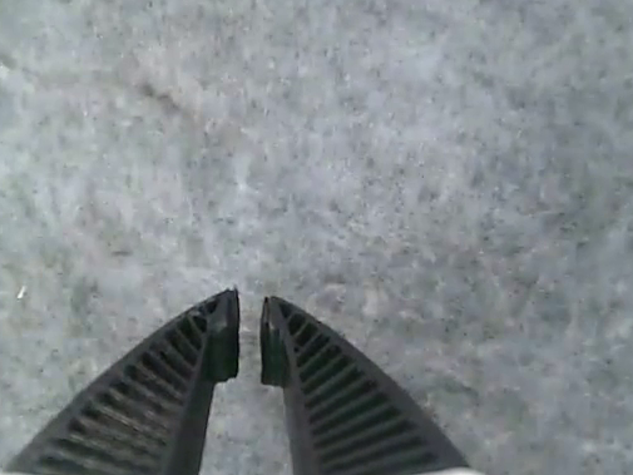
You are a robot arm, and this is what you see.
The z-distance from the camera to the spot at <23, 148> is six inches.
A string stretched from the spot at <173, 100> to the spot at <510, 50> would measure four inches.
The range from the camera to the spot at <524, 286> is six inches.
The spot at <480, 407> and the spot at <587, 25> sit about four inches from each other.
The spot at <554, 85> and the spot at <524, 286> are two inches apart.
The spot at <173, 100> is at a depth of six inches.
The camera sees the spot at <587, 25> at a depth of six inches.
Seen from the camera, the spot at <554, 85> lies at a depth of six inches.
